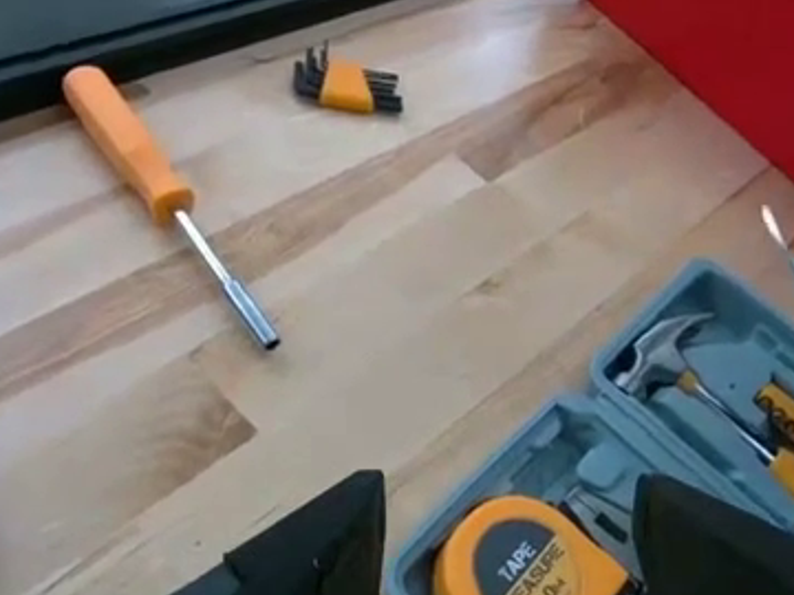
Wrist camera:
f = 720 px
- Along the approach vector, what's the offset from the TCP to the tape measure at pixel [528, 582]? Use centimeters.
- 11.5 centimeters along the approach axis.
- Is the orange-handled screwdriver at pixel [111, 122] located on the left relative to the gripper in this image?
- Yes
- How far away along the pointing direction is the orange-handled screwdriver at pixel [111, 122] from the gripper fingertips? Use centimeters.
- Close to 24.3 centimeters.
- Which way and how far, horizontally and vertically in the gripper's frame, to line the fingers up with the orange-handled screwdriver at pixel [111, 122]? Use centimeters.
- It's 16.8 centimeters to the left and 5.5 centimeters up in the gripper's frame.
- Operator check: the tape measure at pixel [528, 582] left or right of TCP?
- Hmm, right.
